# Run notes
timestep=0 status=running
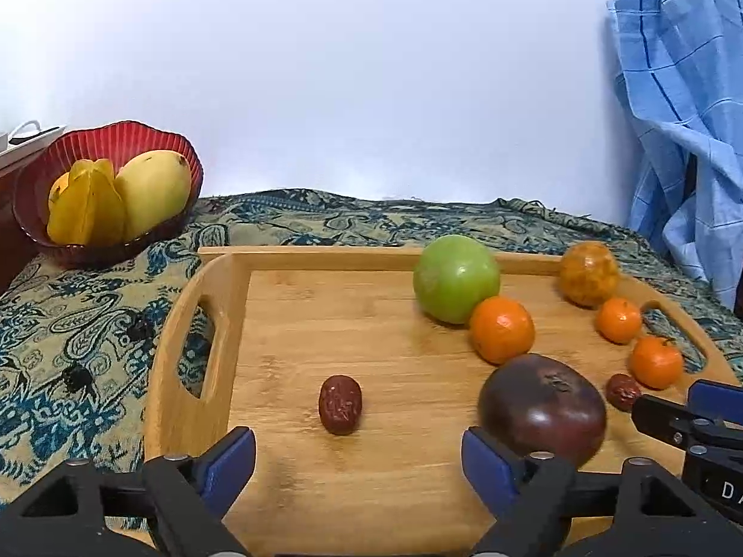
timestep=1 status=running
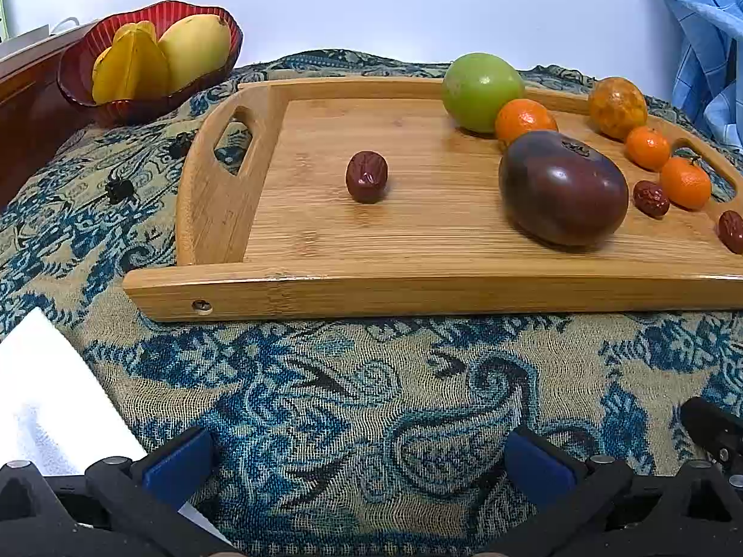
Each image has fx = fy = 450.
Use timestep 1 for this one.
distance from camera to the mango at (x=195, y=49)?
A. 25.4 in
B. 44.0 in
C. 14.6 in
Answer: C. 14.6 in
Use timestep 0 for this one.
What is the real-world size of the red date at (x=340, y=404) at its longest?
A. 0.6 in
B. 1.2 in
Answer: B. 1.2 in
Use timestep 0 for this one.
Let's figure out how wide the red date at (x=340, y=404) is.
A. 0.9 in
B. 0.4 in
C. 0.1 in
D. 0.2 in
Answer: A. 0.9 in
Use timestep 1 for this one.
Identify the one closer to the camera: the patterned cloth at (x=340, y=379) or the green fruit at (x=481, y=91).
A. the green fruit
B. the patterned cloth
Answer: B. the patterned cloth
